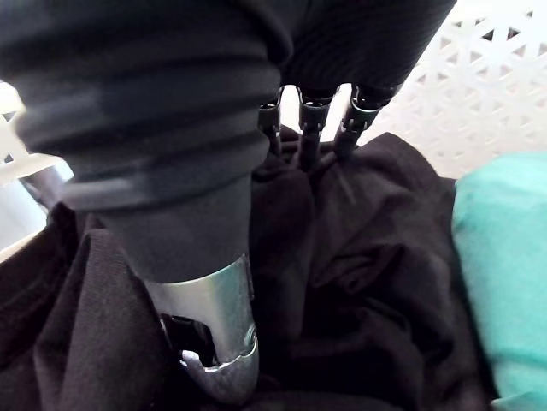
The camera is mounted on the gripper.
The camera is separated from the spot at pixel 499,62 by 15.2 cm.
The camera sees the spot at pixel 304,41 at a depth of 6.2 cm.
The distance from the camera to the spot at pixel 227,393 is 7.6 cm.
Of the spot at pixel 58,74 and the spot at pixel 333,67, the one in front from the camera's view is the spot at pixel 58,74.
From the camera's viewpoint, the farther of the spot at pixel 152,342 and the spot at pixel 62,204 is the spot at pixel 62,204.
